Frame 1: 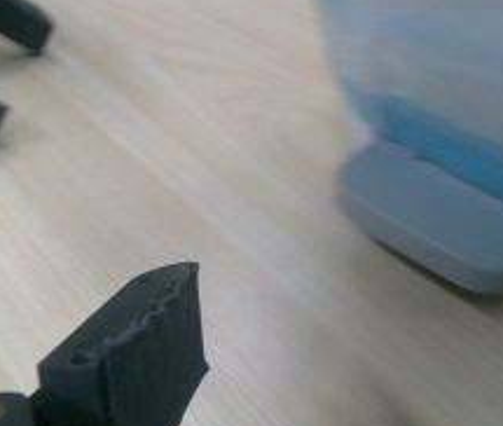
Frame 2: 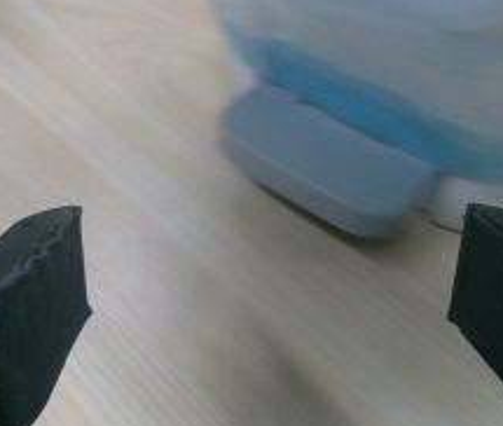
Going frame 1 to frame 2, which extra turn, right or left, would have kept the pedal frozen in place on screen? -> left
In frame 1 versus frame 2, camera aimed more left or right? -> left
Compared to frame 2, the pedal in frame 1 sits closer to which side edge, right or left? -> right
